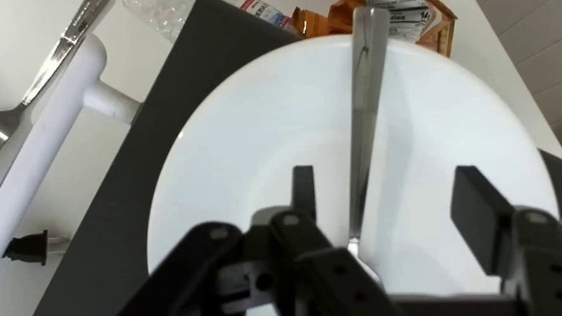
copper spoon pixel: copper spoon not found
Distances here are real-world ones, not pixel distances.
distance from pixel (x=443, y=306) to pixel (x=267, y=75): 4.9 inches
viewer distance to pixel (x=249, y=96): 7.6 inches
